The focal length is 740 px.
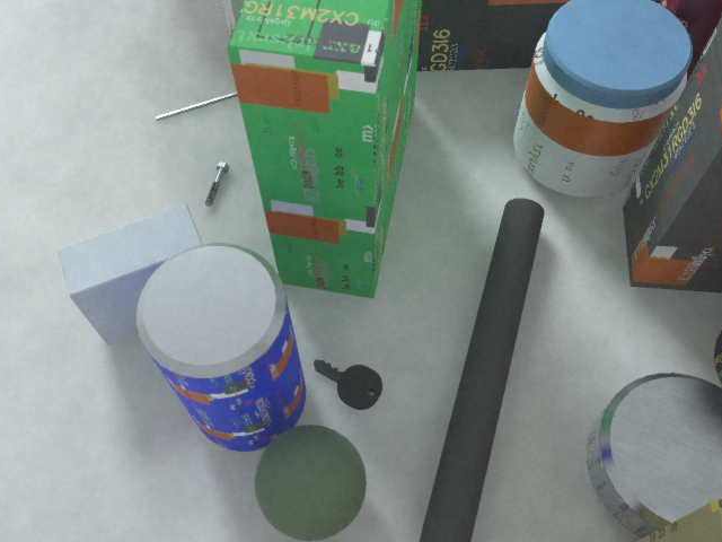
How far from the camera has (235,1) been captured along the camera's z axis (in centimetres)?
47.8

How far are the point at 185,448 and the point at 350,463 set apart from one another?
0.351 ft

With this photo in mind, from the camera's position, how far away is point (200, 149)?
1.691 feet

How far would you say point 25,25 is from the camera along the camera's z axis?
1.897 ft

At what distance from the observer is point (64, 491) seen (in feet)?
1.317

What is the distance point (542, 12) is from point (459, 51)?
61 mm

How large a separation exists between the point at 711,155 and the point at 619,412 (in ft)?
0.443

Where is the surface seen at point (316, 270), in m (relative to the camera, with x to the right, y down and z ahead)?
(-0.027, 0.000, 0.438)

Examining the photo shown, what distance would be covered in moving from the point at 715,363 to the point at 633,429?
0.278 ft

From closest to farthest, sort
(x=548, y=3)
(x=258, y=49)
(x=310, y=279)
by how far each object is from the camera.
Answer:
(x=258, y=49) → (x=310, y=279) → (x=548, y=3)

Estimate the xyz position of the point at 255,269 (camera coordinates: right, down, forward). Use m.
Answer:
(-0.047, -0.001, 0.328)

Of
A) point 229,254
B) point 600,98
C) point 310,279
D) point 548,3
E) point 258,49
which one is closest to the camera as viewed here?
point 258,49

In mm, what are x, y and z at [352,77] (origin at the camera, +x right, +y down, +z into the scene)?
(-3, -76, 291)

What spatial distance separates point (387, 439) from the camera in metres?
0.414

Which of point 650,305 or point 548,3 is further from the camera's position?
point 548,3

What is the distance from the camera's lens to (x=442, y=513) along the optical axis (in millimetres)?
370

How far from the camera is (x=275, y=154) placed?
13.57 inches

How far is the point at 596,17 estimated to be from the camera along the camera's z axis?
43.2cm

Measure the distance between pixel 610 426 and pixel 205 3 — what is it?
43.7 cm

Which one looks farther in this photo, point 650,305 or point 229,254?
point 650,305

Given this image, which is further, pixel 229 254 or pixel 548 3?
pixel 548 3

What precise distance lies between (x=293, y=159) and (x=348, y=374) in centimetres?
14.2

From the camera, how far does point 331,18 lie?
29.6 centimetres
